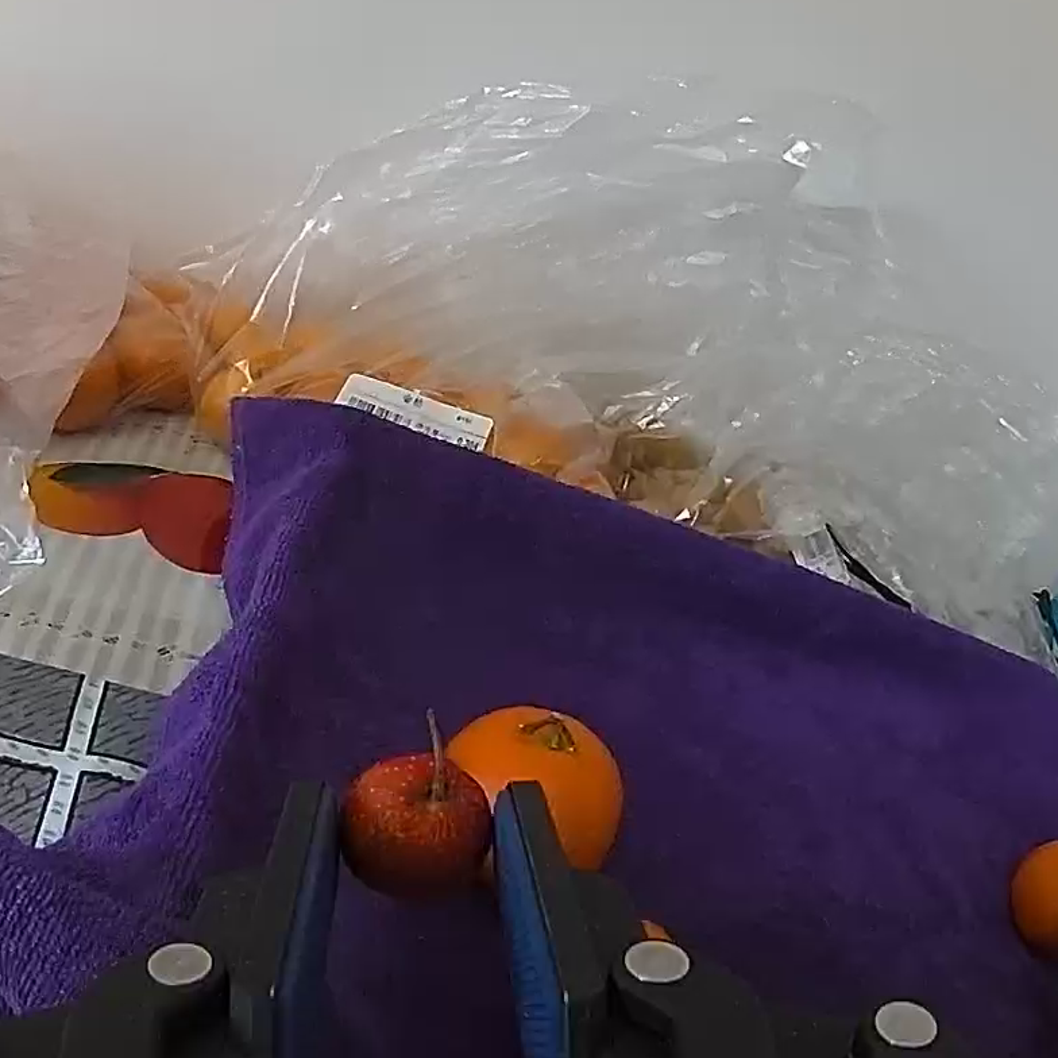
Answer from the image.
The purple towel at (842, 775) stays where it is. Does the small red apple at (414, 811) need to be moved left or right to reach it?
Right.
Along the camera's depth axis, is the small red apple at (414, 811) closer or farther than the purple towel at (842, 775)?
Closer.
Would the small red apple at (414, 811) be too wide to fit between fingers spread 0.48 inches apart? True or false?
True.
